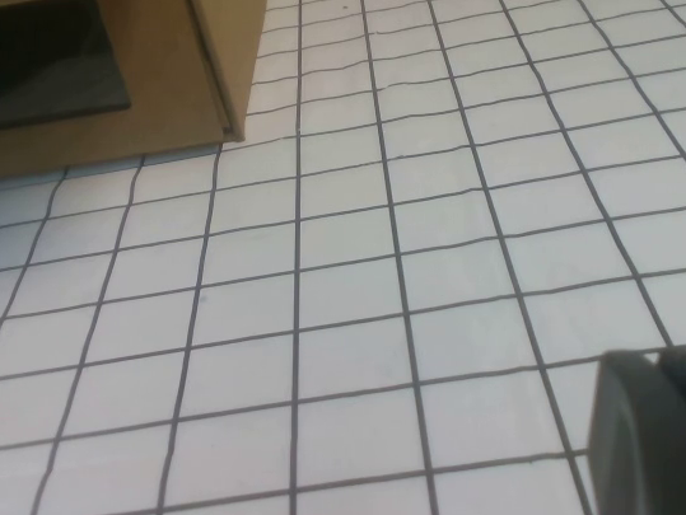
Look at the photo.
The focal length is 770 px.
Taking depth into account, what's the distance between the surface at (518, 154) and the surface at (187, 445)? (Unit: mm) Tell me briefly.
I'd say 228mm.
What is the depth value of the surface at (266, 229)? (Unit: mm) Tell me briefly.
Maybe 396mm.
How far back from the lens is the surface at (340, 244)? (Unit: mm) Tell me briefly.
Close to 376mm.
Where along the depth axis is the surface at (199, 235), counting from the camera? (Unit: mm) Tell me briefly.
Roughly 402mm from the viewpoint.
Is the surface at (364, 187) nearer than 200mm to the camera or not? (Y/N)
N
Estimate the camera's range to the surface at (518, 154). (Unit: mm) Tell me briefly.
Approximately 408mm.
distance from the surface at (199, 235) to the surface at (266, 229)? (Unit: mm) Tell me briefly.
Close to 36mm.
